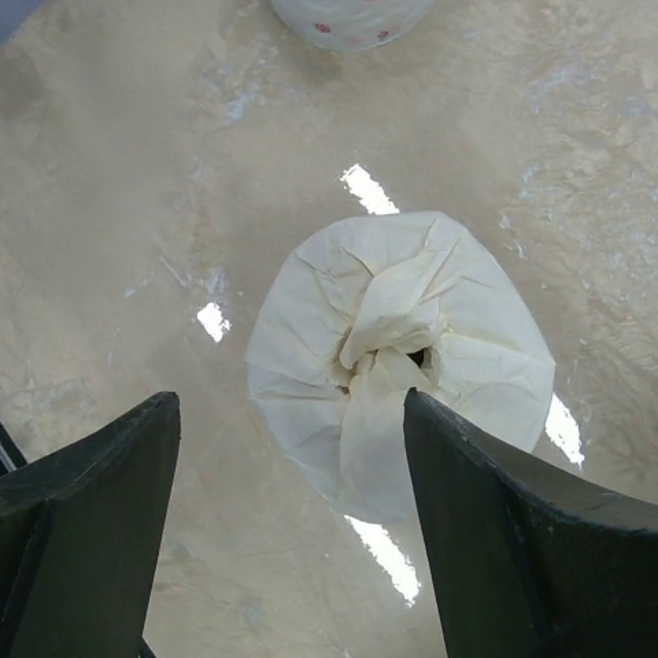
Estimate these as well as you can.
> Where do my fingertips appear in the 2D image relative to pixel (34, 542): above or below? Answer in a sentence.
In the 2D image, the fingertips are above pixel (34, 542).
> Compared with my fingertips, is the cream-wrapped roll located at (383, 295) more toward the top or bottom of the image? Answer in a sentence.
The cream-wrapped roll located at (383, 295) is nearer the top of the image than the fingertips.
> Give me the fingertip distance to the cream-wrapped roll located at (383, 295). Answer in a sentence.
The distance from the fingertips to the cream-wrapped roll located at (383, 295) is 6.2 centimeters.
